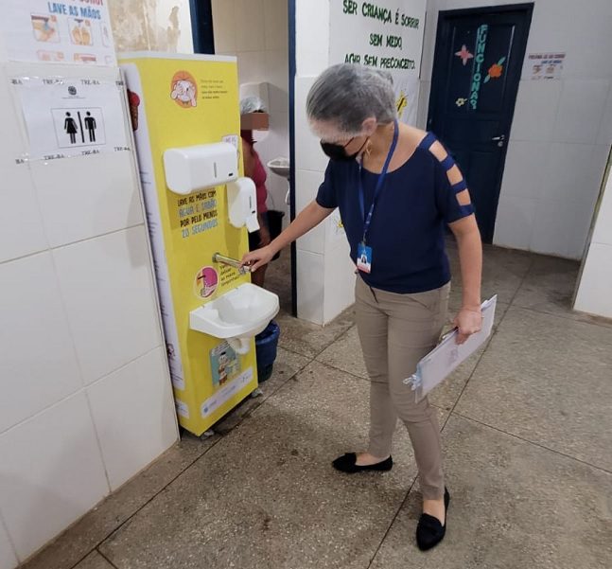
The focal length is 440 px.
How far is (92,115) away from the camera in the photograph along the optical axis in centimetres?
125

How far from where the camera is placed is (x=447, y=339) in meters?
1.28

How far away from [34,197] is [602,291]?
124 inches

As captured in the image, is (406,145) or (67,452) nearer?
(406,145)

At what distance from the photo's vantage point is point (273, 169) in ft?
12.2

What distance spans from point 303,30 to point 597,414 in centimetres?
233

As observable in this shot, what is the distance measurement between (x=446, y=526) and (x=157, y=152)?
159 centimetres

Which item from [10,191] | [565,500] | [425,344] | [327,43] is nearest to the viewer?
[10,191]

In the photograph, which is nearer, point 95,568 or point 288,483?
point 95,568

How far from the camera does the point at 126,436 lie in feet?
5.38

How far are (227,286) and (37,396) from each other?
770 millimetres

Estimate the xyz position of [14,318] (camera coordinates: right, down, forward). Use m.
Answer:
(-0.79, 0.09, 1.21)

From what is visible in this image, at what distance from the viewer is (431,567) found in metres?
1.40

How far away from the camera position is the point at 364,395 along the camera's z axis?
2193 mm

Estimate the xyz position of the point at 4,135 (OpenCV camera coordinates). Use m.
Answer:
(-0.74, -0.36, 1.08)

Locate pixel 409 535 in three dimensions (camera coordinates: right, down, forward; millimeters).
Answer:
(350, 850, 1504)

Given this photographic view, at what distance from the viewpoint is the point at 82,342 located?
139 centimetres

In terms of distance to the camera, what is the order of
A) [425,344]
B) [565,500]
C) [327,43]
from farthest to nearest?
[327,43]
[565,500]
[425,344]

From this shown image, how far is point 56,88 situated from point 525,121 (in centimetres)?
369

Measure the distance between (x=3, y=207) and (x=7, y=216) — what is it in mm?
24

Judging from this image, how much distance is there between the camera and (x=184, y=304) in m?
1.65

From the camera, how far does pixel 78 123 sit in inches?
48.4

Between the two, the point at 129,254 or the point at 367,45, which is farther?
the point at 367,45
